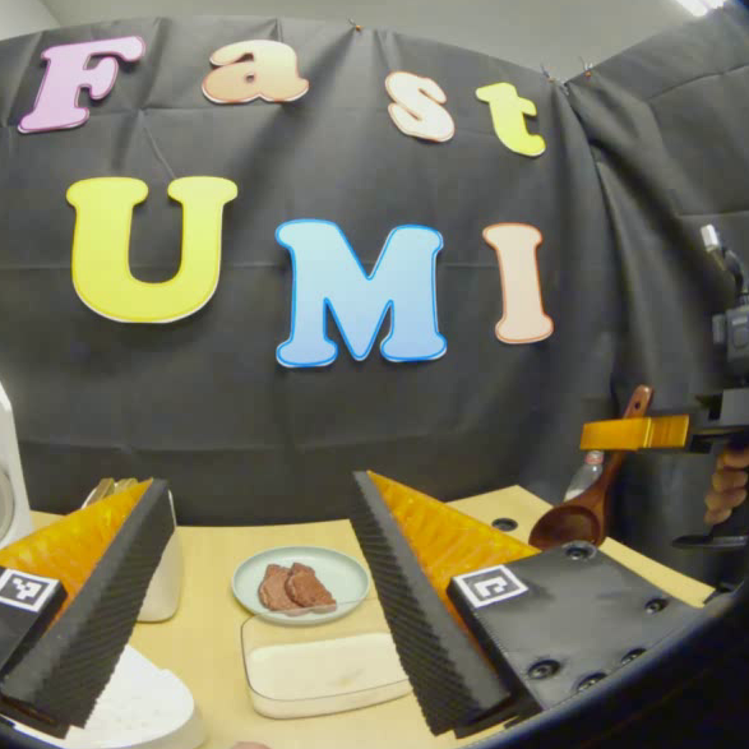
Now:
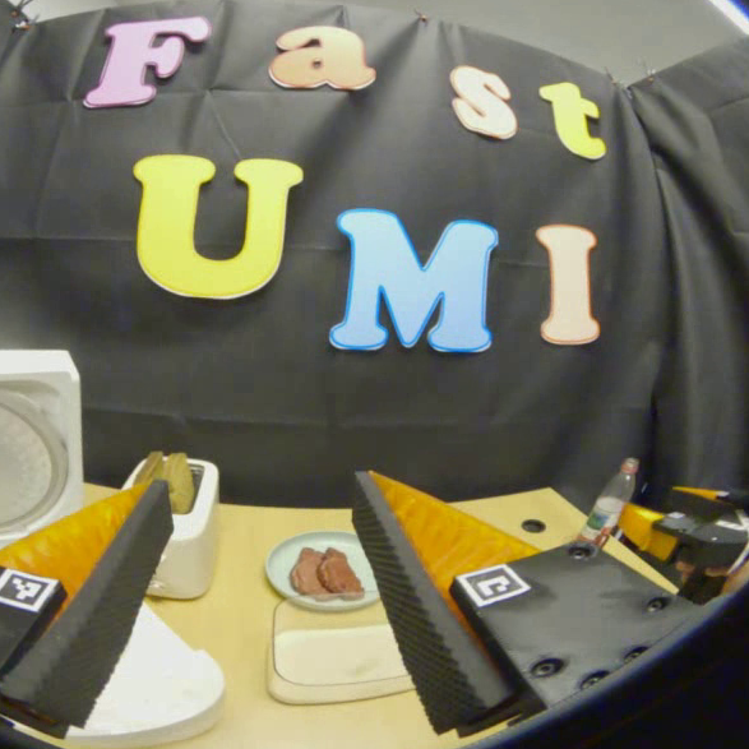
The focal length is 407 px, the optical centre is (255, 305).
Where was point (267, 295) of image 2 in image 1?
[208, 316]
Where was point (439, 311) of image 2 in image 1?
[389, 321]
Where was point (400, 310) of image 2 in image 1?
[348, 322]
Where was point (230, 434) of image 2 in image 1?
[180, 461]
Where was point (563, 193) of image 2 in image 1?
[505, 191]
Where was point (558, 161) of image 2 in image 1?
[498, 160]
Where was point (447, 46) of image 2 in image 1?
[381, 53]
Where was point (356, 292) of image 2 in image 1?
[301, 307]
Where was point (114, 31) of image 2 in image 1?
[49, 54]
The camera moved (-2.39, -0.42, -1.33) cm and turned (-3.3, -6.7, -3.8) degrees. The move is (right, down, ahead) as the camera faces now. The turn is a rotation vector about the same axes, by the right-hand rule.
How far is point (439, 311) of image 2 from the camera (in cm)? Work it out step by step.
Same point in image 1: (389, 321)
Lens distortion: too large to triangulate
Estimated depth ≈ 81.1 cm
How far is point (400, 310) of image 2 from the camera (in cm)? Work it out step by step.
Same point in image 1: (348, 322)
Lens distortion: small
With the camera's turn undone = (348, 322) rotated by (3.3, 6.7, 3.8) degrees = (399, 307)
Shift in y = 307 - 310 = -3 px, too small to triangulate
Estimated depth ≈ 81.0 cm
